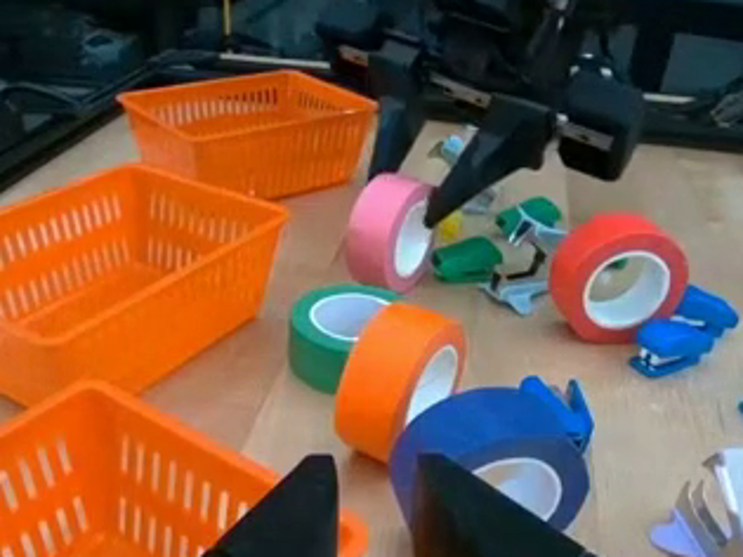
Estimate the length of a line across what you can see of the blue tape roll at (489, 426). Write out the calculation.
Physical size ≈ 6.0 cm
Edge pixels: (392, 454), (583, 460)
Apparent size = √((583 - 392)² + (460 - 454)²) = 191 px
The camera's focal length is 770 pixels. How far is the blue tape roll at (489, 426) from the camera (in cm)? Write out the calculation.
Depth = focal length × physical size / apparent size = 770 × 6.0 / 191 = 24.2 cm
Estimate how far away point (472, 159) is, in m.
0.398
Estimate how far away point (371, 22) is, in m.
0.422
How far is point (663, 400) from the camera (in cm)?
35.0
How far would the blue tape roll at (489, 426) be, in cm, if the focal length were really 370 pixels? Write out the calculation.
Depth = focal length × physical size / apparent size = 370 × 6.0 / 191 = 11.6 cm
